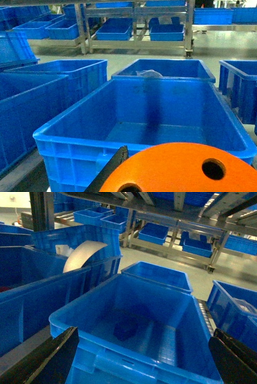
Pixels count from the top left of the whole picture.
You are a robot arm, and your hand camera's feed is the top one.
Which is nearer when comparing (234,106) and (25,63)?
(234,106)

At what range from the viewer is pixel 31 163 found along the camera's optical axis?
0.493 metres

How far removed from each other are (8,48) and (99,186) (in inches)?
48.14

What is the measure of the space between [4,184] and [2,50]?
84.7cm

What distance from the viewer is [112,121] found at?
0.686m

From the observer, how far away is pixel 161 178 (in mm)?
67

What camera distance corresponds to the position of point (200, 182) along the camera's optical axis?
0.063m

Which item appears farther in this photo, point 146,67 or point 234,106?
point 146,67

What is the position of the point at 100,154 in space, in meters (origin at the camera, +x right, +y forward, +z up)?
(-0.039, 0.293, -0.084)

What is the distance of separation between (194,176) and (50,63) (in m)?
1.214

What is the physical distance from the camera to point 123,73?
0.812m

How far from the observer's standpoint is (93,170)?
311 mm

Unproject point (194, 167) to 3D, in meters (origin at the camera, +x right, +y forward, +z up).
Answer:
(0.023, 0.069, -0.025)

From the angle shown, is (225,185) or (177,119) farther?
(177,119)

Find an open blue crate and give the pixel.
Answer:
[144,125]

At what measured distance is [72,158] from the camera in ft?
1.005

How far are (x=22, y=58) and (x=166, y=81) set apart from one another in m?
0.882

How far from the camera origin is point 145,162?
7.5cm
